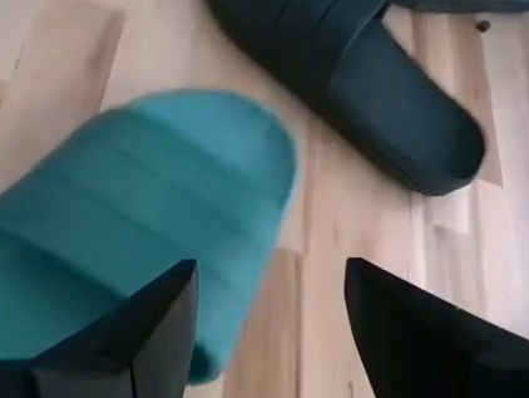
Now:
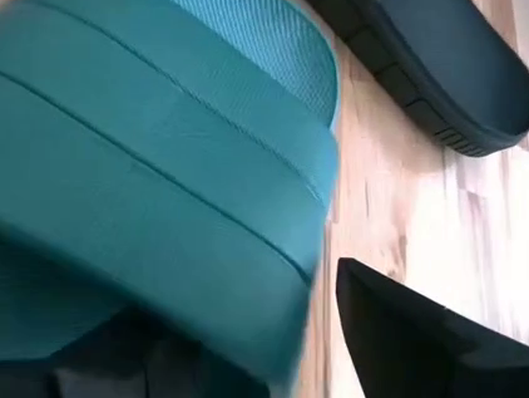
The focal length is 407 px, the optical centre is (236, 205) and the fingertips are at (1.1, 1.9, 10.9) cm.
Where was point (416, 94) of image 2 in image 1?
[375, 151]
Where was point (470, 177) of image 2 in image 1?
[437, 213]
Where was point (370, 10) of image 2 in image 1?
[330, 97]
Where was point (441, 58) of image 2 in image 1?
[394, 122]
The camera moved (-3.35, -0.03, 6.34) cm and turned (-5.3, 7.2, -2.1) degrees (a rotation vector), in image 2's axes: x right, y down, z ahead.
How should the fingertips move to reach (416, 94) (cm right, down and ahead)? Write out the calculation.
Match in image 1: (375, 151)
Lens distortion: small
Without the rotation = (375, 151) rotated by (5.3, -7.2, 2.1) degrees = (324, 119)
Shift in x = 324 - 416 = -92 px
Pixels from centre = 324 - 236 = 88 px
Depth = (focal length * move right - pixels from centre * move ahead) / shift = (407 * (-3.35) - 88 * 6.34) / (-92) = (-1363.45 - 557.92) / (-92) = -1921.37 / (-92) = 20.9 cm
Right of the camera = (x - centre x) * depth / focal length = (416 - 236) * 20.9 / 407 = 9.2 cm
Down from the camera = (y - centre y) * depth / focal length = (94 - 205) * 20.9 / 407 = -5.7 cm
Offset = (right, down, depth) - fingertips = (9.2, -5.7, 20.9) - (1.1, 1.9, 10.9) = (8.1, -7.6, 10.0) cm
Between the fingers? no
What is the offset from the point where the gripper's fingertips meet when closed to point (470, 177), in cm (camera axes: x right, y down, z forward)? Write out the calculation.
Match in image 1: (437, 213)
Lens distortion: small
Without the rotation = (437, 213) rotated by (5.3, -7.2, 2.1) degrees = (377, 182)
Shift in x = 377 - 470 = -93 px
Pixels from centre = 377 - 236 = 141 px
Depth = (focal length * move right - pixels from centre * move ahead) / shift = (407 * (-3.35) - 141 * 6.34) / (-93) = (-1363.45 - 893.94) / (-93) = -2257.39 / (-93) = 24.3 cm
Right of the camera ≈ 14.2 cm
Down from the camera ≈ -1.7 cm
Offset = (right, down, depth) - fingertips = (14.2, -1.7, 24.3) - (1.1, 1.9, 10.9) = (13.1, -3.6, 13.4) cm
Between the fingers? no
